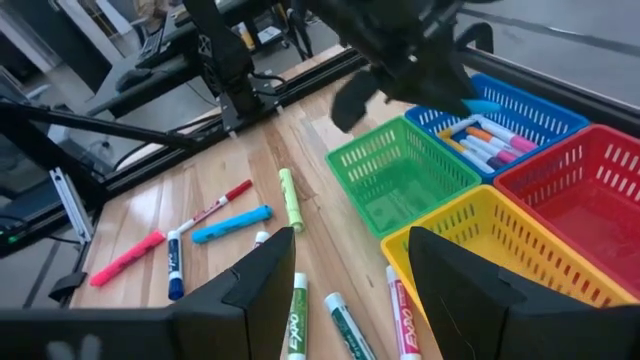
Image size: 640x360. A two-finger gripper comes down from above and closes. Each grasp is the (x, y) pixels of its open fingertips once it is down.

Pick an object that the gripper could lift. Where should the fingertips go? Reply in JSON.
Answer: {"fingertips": [[280, 205], [304, 194]]}

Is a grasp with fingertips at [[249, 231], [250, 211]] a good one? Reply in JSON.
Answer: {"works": true}

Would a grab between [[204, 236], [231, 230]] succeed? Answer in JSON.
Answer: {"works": false, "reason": "too_narrow"}

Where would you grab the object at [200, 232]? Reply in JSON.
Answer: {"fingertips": [[233, 214], [237, 240]]}

